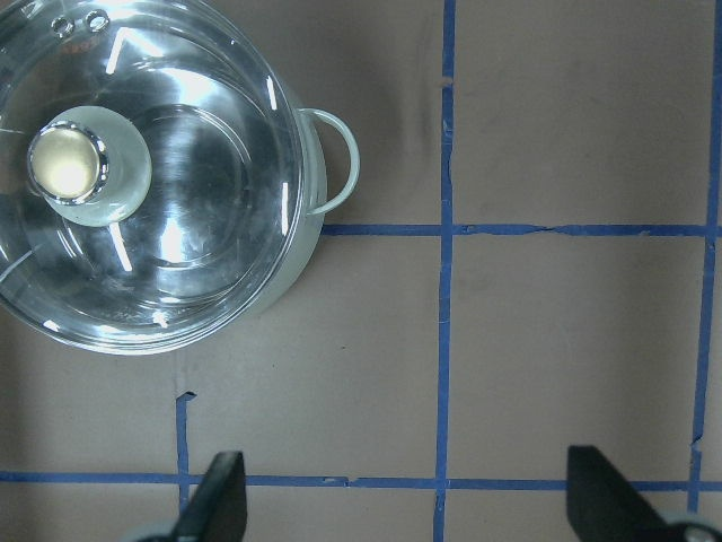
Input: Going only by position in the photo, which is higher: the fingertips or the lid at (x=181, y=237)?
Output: The lid at (x=181, y=237)
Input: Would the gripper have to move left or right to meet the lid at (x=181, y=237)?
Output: Left
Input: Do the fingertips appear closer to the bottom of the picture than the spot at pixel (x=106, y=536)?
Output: No
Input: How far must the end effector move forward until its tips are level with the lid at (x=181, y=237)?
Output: 23.3cm
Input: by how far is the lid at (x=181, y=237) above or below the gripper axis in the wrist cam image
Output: Up: 6.2cm
